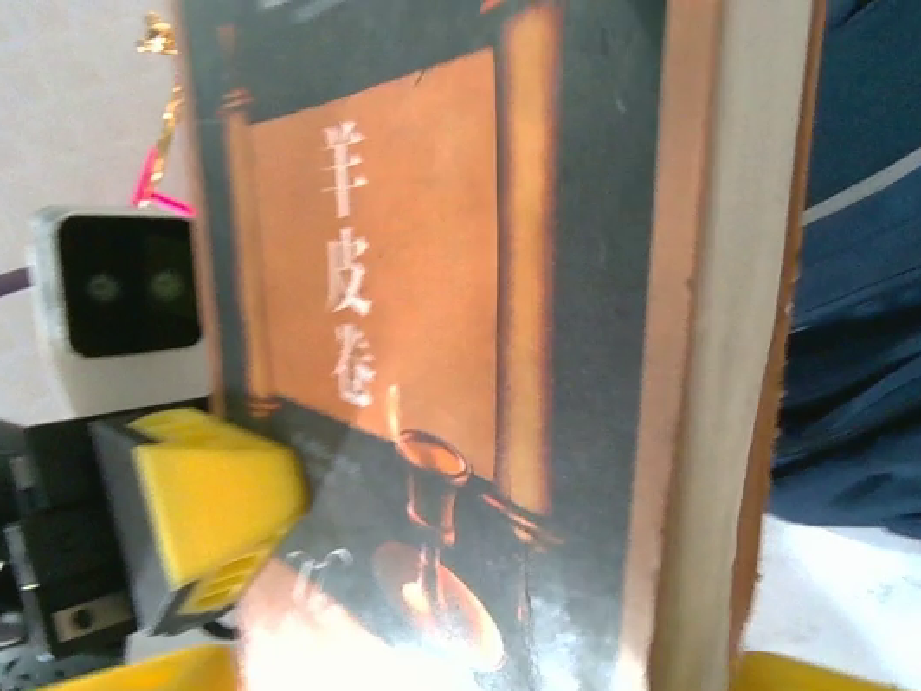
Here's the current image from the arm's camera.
* **finger alignment to the scroll-covered book (inches; count left and up as positive):** (0.0, 2.2)
* **depth reading for the scroll-covered book (inches):** 3.6
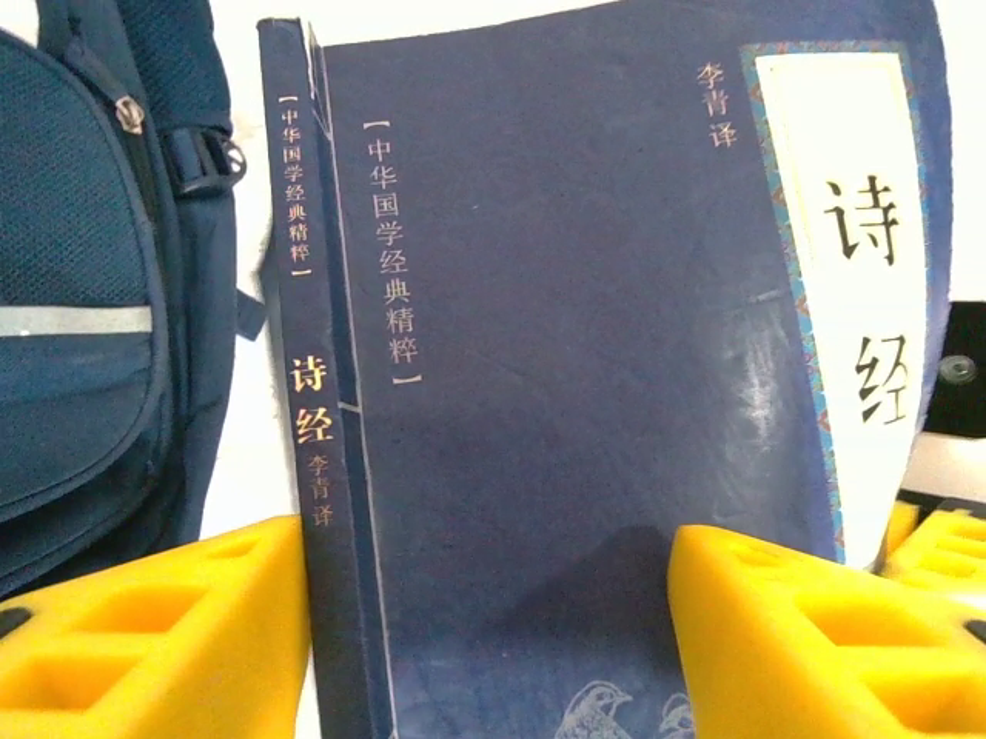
* **finger alignment to the strap seen at [53, 39] (inches; count left and up as positive):** (6.7, 2.7)
* **depth reading for the navy-blue booklet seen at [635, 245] (inches):** 4.3
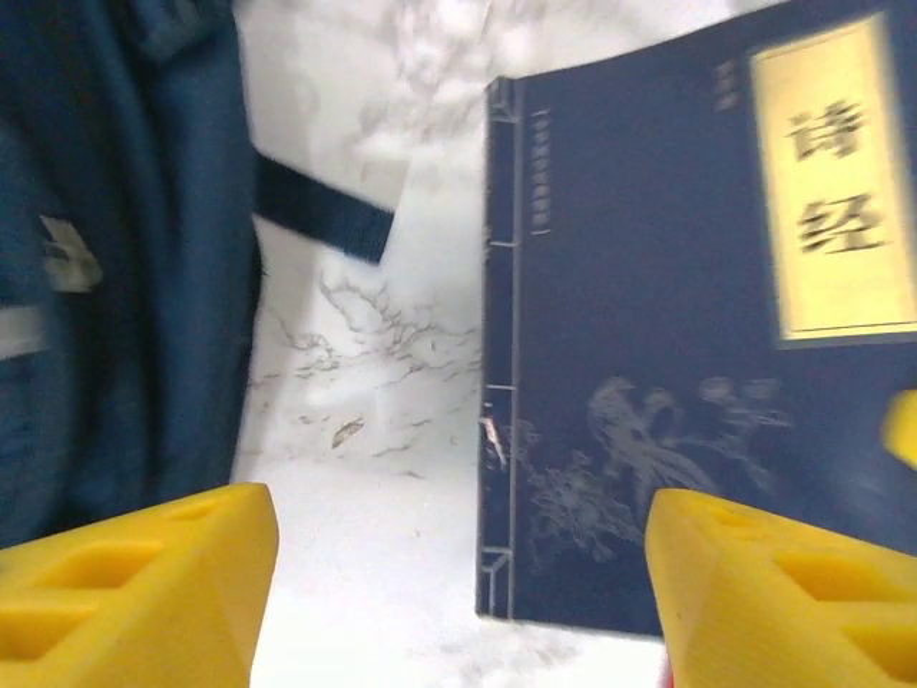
* **finger alignment to the bag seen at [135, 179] (inches; positive means left and up):** (3.2, 1.6)
* **depth reading for the bag (inches):** 5.4
